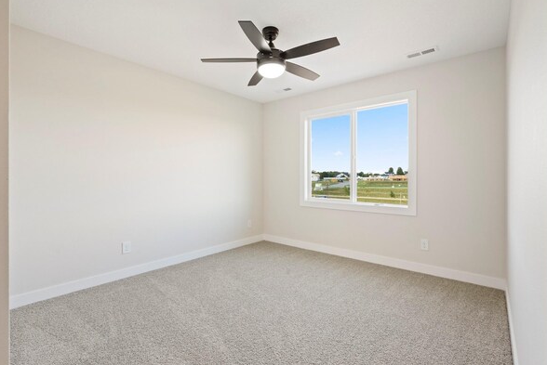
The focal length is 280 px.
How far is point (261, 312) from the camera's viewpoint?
2454 millimetres

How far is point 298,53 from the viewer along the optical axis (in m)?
2.45

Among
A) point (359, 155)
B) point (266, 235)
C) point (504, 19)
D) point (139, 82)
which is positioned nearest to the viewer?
point (504, 19)

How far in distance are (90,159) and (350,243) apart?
11.5 ft

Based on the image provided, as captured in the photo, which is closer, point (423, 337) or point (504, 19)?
point (423, 337)

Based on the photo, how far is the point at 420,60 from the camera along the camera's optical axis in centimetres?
327

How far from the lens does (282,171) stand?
16.1 feet

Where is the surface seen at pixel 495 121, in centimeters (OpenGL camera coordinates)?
(235, 65, -294)

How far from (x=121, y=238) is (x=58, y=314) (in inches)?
40.1

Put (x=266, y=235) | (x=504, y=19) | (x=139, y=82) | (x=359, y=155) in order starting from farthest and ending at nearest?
1. (x=266, y=235)
2. (x=359, y=155)
3. (x=139, y=82)
4. (x=504, y=19)

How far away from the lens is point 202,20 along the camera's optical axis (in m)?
2.45

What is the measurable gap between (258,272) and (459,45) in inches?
133

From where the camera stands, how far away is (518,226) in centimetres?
168

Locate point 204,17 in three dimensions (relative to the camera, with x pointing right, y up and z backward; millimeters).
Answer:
(-599, 1428, -2401)

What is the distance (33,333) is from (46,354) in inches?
14.6

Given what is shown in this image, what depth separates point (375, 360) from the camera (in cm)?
181

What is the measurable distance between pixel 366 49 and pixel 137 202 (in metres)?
3.21

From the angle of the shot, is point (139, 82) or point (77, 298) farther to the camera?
point (139, 82)

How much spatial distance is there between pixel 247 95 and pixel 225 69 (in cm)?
114

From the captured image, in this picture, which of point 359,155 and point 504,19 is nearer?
point 504,19

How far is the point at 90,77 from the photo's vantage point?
302 cm

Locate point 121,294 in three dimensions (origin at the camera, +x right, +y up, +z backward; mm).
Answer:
(-1550, -1147, -2789)

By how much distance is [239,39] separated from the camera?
108 inches
